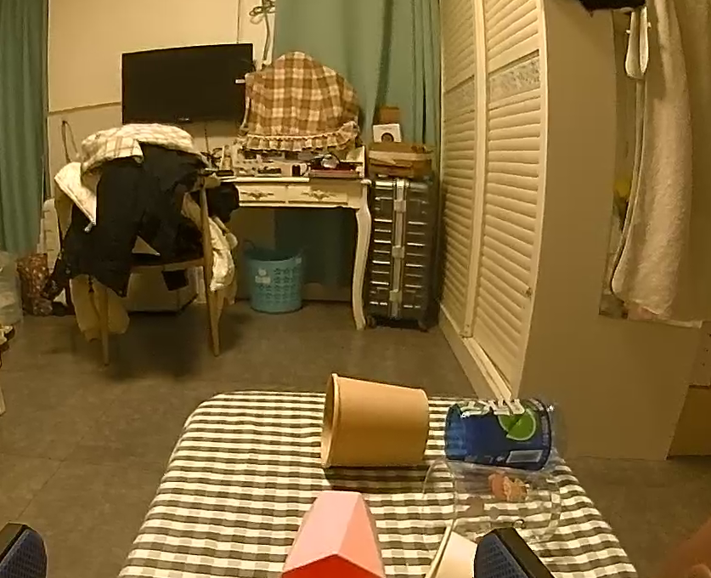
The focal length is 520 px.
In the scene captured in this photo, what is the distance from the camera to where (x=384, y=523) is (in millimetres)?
390

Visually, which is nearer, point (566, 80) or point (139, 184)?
point (566, 80)

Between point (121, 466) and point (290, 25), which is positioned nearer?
point (121, 466)

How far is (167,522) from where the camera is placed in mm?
362

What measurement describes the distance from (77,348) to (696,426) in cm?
247.7

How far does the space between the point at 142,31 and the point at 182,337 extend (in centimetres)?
180.4

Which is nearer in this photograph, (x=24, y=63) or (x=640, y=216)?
(x=640, y=216)

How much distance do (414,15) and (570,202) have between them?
71.31 inches

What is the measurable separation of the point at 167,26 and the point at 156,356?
6.196 ft

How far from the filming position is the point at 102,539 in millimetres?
965

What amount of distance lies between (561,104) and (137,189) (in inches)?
49.97

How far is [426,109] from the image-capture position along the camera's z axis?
268.5 centimetres

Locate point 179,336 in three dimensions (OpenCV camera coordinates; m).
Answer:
(-0.795, 0.205, 2.274)

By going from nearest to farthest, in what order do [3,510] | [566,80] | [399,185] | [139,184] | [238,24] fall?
[3,510], [566,80], [139,184], [399,185], [238,24]

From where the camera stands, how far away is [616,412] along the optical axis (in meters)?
1.410

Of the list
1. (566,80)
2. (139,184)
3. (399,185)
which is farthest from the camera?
(399,185)

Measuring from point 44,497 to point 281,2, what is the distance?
261.6cm

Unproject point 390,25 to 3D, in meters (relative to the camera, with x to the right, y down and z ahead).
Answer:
(0.243, -1.433, 2.593)

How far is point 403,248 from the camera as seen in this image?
243.6 cm

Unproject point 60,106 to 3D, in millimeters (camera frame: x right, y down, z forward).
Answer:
(-1697, -1187, 2677)

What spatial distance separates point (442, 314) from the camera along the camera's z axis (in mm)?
2559

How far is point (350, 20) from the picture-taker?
101.72 inches

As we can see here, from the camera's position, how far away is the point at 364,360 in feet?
6.982
